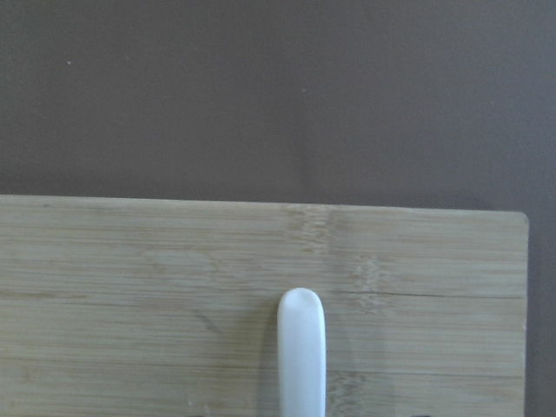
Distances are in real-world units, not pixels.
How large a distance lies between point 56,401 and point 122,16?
0.159m

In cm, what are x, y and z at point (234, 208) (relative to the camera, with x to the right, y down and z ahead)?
(-1.7, -0.1, 15.7)

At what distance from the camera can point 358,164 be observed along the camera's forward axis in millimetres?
172

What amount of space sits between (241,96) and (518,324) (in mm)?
144

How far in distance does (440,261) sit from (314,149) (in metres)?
0.068

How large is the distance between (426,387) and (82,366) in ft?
0.436

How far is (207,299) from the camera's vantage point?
15.6 centimetres

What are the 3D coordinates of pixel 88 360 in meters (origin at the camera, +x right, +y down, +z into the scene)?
(-0.073, 0.057, 0.155)

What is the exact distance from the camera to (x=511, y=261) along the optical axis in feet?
0.514

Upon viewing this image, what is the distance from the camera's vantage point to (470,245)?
0.157 metres

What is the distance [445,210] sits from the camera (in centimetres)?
15.7

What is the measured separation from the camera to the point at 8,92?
0.568 ft

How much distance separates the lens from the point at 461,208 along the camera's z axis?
0.171 meters

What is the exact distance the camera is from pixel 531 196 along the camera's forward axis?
17.1cm

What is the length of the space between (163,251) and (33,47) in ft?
0.353

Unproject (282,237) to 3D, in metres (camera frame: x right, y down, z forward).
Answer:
(0.002, 0.010, 0.157)

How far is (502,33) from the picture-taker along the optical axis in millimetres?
173
